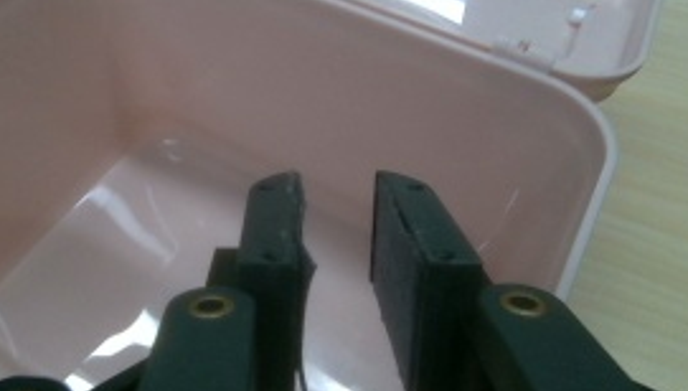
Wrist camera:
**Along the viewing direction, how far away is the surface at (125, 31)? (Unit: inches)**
9.7 in

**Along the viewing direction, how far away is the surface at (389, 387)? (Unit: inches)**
9.6 in

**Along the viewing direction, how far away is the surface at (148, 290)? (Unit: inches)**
10.2 in

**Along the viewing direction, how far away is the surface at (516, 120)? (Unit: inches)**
7.8 in

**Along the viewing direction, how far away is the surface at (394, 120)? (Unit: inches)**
8.9 in

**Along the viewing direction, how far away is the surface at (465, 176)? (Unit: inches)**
9.1 in

